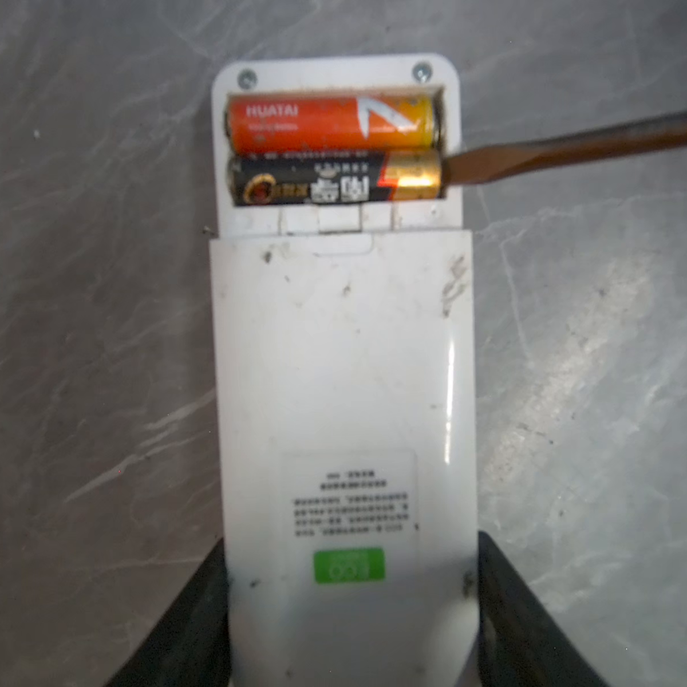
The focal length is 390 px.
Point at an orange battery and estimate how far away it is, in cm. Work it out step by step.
Position in the image: (268, 122)
Edges: (226, 125), (438, 121)
Span in the image = √((438 - 226)² + (125 - 121)²) = 212 px
Real span ≈ 4.4 cm
Distance from the camera = focal length · real span / span in the image = 390 · 4.4 / 212 = 8.1 cm
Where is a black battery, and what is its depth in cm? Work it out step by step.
Position in the image: (329, 177)
Edges: (228, 179), (441, 175)
Span in the image = √((441 - 228)² + (179 - 175)²) = 213 px
Real span ≈ 4.4 cm
Distance from the camera = focal length · real span / span in the image = 390 · 4.4 / 213 = 8.1 cm
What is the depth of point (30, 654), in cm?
14.0
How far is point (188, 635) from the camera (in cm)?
6.6
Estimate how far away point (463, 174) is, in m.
0.080
